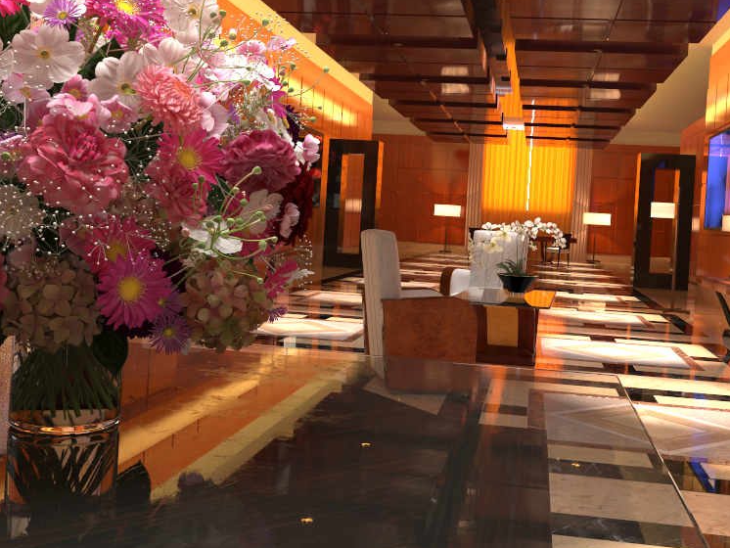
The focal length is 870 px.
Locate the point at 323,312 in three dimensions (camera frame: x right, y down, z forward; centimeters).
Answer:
(-43, 40, 917)

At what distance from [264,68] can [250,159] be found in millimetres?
118

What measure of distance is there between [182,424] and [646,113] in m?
23.0

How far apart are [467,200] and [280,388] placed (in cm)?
2655

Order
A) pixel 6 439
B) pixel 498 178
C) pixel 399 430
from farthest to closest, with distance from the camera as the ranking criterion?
pixel 498 178
pixel 399 430
pixel 6 439

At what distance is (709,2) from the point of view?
8.05 metres

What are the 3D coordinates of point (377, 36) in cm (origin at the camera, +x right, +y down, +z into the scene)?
(16, -309, 1115)

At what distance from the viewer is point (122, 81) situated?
0.97 meters

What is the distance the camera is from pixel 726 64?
12.6 metres

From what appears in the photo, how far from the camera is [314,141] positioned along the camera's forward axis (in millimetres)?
1317

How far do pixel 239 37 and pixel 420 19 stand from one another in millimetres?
3455

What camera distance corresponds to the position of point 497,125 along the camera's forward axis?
19.7 metres

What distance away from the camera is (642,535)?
87 cm

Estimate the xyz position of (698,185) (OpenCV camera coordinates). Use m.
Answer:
(7.02, -1.86, 17.88)

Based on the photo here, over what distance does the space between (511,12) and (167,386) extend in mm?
8268

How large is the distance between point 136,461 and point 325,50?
11.3m

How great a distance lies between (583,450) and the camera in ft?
3.91

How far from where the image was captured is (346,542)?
0.82m

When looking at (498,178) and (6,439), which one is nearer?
(6,439)

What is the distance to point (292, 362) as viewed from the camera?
177cm

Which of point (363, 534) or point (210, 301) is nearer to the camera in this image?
point (363, 534)

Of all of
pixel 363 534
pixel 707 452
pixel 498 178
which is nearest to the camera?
pixel 363 534

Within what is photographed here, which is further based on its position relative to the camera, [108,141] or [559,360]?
[559,360]
